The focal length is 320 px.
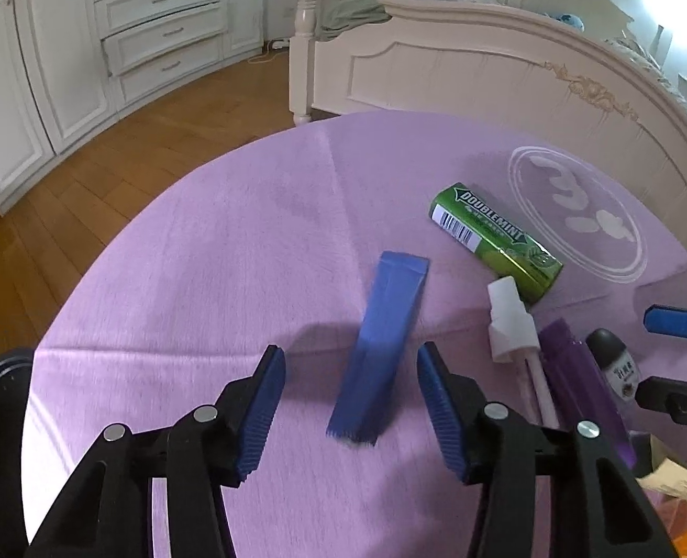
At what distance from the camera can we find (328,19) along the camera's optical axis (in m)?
0.81

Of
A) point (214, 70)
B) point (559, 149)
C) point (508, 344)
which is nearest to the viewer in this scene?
point (508, 344)

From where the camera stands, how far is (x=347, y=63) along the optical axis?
908mm

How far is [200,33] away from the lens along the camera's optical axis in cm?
145.2

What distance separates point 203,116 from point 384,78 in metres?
0.94

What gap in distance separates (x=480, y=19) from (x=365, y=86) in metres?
0.47

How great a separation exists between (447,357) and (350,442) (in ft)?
0.18

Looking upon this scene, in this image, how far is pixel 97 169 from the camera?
107.5 cm

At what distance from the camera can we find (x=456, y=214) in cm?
16.5

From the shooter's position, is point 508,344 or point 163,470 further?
point 508,344

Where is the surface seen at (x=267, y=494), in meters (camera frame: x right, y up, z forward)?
(-0.027, -0.076, 0.094)

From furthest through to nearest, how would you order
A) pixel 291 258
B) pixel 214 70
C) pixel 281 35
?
1. pixel 281 35
2. pixel 214 70
3. pixel 291 258

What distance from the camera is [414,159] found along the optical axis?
212 mm

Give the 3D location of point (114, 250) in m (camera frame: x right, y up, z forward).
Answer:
(-0.125, 0.014, 0.143)

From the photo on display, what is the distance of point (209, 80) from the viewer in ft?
5.41

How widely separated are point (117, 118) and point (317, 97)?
122.7cm

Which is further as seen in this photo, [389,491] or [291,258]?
[291,258]

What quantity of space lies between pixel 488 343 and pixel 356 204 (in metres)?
0.10

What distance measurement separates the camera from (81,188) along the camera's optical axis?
99.7cm

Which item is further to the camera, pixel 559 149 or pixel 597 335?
pixel 559 149

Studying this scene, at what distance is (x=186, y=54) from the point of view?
148.4 cm

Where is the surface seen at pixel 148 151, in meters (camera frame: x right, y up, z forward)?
(-0.862, 0.556, 1.150)

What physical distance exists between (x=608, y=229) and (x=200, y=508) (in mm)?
305
